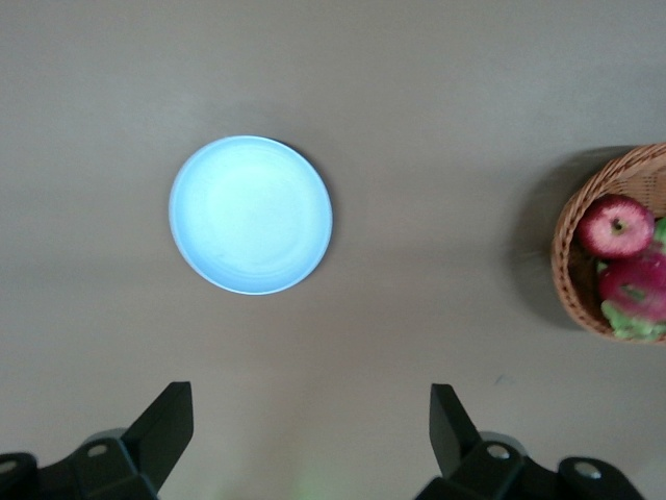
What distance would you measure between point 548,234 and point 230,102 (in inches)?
17.33

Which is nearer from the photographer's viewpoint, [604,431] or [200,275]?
[200,275]

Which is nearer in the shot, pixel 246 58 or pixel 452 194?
pixel 246 58

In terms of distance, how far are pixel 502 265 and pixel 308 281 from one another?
0.26 m

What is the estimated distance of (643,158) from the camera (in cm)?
44.1

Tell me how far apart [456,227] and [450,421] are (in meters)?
0.43

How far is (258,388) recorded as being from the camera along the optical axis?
23.29 inches

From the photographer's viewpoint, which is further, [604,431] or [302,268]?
[604,431]

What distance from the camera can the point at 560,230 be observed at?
0.46 m

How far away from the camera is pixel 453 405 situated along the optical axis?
0.13 metres

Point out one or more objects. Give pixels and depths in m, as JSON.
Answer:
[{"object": "blue plate", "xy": [251, 216], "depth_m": 0.520}]

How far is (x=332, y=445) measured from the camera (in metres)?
0.62

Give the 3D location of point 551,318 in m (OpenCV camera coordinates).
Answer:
(0.300, 0.089, 0.560)

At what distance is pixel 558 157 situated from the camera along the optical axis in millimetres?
503

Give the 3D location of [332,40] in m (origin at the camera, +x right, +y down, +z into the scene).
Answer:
(-0.005, -0.251, 0.469)

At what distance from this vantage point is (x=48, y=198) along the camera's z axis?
20.45 inches

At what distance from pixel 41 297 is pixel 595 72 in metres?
0.78

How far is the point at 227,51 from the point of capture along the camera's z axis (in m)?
0.47
